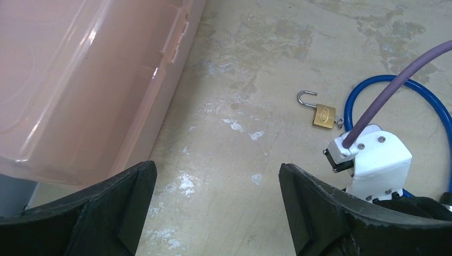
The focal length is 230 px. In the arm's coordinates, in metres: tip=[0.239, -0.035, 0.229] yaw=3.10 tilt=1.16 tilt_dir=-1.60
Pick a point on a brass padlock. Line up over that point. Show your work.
Brass padlock: pixel (323, 114)
Where the gripper would land: (227, 190)
Error right in the picture ~ 0.156 m
Error up in the picture ~ 0.118 m
Picture right, in the arm's axes = (cos(yaw), sin(yaw)) = (cos(3.10), sin(3.10)) = (-0.999, 0.042)
Picture up, in the arm's axes = (-sin(yaw), cos(yaw)) = (-0.042, -0.999)
Move = error right * picture right + error up * picture up = 0.156 * (-0.999, 0.042) + 0.118 * (-0.042, -0.999) = (-0.161, -0.111) m
Target = tip + move = (0.239, -0.035) + (-0.161, -0.111) = (0.078, -0.146) m
Length of the move = sqrt((-0.161)**2 + (-0.111)**2) = 0.196 m
Already lined up (within 0.02 m)? 0.196 >= 0.02, so no
